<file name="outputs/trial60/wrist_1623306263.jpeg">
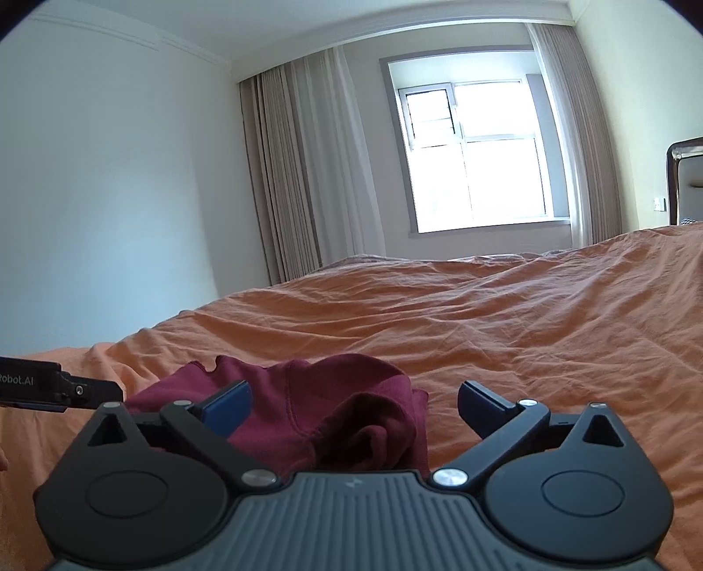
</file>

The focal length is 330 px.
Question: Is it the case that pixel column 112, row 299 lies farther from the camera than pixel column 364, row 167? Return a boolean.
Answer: False

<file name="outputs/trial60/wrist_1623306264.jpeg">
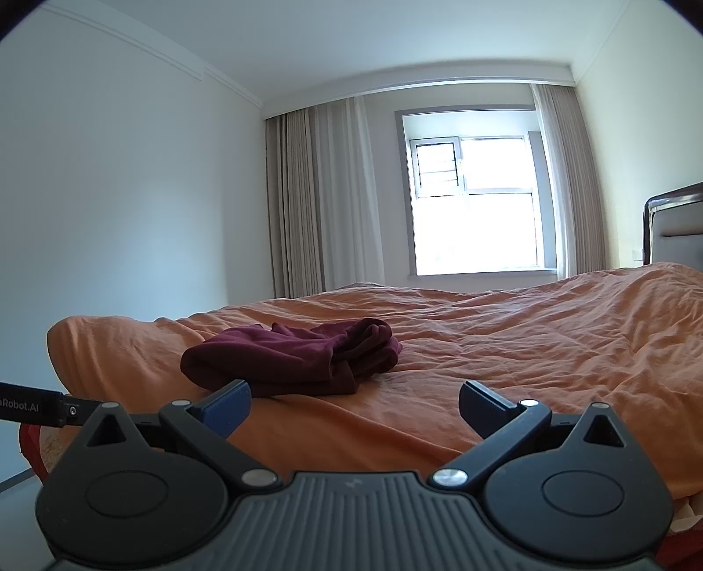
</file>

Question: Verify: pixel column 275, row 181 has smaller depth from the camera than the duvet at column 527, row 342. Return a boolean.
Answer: False

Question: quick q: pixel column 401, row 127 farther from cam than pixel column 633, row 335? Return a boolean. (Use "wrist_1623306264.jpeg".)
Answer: True

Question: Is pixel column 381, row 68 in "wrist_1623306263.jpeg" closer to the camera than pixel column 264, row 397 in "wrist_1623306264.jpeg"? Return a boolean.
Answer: False

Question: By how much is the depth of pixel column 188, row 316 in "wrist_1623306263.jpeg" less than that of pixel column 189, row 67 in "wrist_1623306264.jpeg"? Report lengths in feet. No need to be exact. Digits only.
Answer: 4

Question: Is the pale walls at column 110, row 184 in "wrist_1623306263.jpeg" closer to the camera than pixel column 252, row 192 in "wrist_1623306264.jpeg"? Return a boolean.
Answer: True

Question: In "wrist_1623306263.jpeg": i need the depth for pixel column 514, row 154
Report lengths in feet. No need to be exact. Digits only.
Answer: 9

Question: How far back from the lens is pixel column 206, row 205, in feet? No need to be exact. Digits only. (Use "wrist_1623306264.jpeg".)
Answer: 8

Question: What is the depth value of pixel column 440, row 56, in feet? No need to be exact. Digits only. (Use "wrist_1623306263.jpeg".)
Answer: 7

